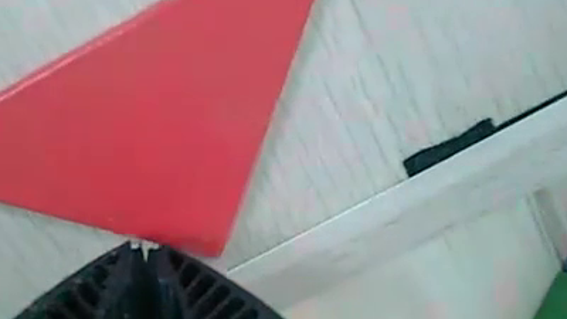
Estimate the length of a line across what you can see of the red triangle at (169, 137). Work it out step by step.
Actual span ≈ 4.9 cm
Opposite edges: (109, 30), (228, 240)
Span in pixels = √((228 - 109)² + (240 - 30)²) = 241 px
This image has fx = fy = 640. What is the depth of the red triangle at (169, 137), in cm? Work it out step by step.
Distance from the camera = focal length · actual span / span in pixels = 640 · 4.9 / 241 = 13.0 cm
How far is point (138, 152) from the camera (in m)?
0.130
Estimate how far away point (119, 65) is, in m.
0.123
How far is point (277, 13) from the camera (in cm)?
12.0
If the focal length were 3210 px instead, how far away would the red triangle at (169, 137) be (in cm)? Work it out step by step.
Distance from the camera = focal length · actual span / span in pixels = 3210 · 4.9 / 241 = 65.3 cm
